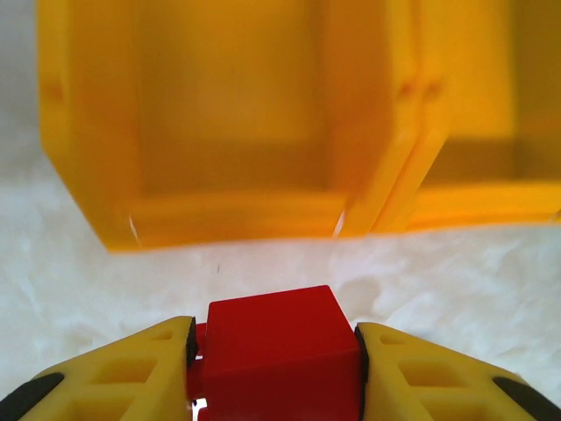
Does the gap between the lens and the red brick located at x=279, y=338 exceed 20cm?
No
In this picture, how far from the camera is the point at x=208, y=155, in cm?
18.3cm
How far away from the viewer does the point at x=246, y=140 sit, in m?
0.186m
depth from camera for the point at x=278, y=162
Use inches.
7.4in
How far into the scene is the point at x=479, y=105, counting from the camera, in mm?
205mm
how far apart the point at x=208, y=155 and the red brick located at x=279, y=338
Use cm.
12.0cm
